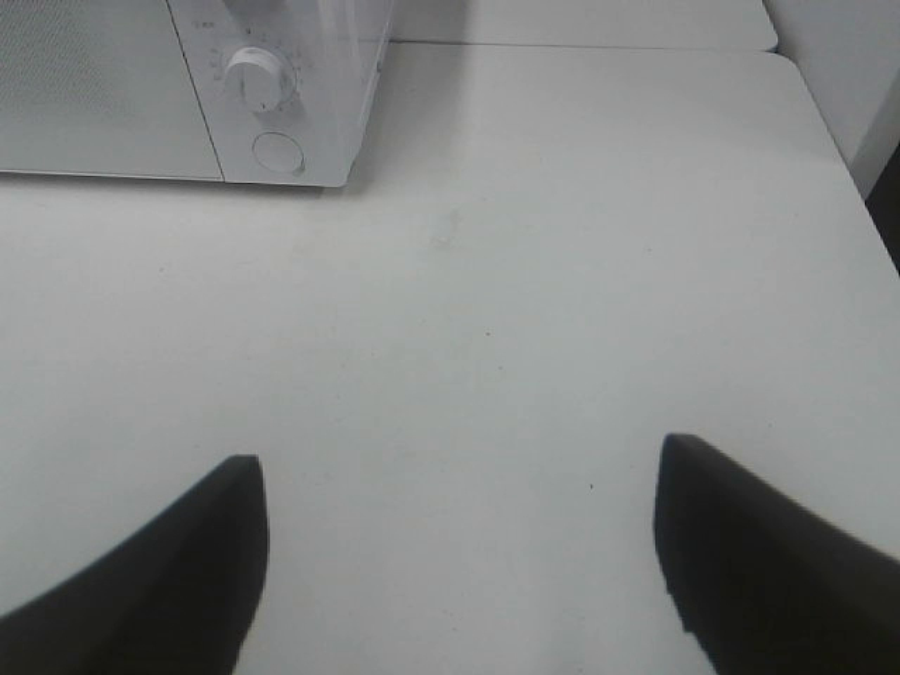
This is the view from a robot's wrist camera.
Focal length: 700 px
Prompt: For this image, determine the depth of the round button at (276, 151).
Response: It's roughly 495mm from the lens.

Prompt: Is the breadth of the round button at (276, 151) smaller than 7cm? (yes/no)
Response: Yes

